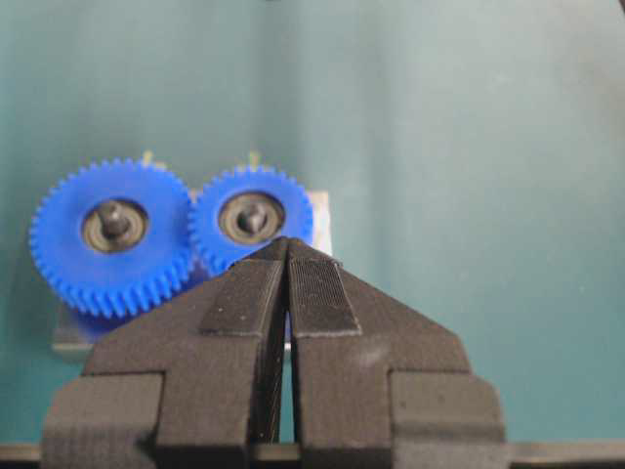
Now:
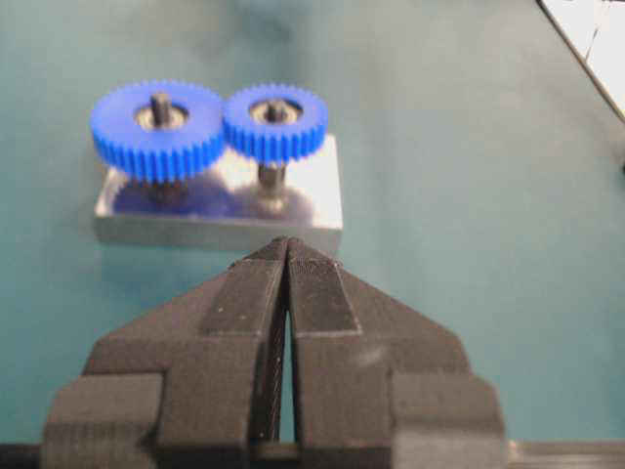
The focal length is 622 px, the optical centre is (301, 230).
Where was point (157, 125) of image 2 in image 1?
[111, 240]
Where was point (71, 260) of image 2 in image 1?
[35, 387]
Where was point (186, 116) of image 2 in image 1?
[145, 219]
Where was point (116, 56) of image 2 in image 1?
[68, 54]
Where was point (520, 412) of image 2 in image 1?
out of view
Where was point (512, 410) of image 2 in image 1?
out of view
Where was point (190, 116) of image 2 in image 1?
[150, 220]
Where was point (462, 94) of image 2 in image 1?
[480, 86]
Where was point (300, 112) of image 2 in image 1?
[281, 213]
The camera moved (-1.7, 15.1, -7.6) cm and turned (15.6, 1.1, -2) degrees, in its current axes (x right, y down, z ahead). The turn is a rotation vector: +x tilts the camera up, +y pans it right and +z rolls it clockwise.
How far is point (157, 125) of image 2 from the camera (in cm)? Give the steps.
Match in image 1: (111, 240)
Lens distortion: small
With the camera's turn undone = (111, 240) rotated by (-15.6, -1.1, 2) degrees = (86, 408)
Shift in y = 408 − 125 = 283 px
Pixels from centre = 408 − 230 = 178 px
Depth = (focal length × move down − pixels from centre × move ahead) ÷ shift = (622 × 15.1 − 178 × (-7.6)) ÷ 283 = (9392.2 − (-1352.8)) ÷ 283 = 10745 ÷ 283 = 38.0 cm
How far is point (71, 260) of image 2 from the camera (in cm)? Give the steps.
Match in image 1: (35, 387)
Lens distortion: small
With the camera's turn undone = (35, 387) rotated by (-15.6, -1.1, 2) degrees = (-20, 577)
Shift in y = 577 − 260 = 317 px
Pixels from centre = 577 − 230 = 347 px
Depth = (focal length × move down − pixels from centre × move ahead) ÷ shift = (622 × 15.1 − 347 × (-7.6)) ÷ 317 = (9392.2 − (-2637.2)) ÷ 317 = 12029.4 ÷ 317 = 37.9 cm
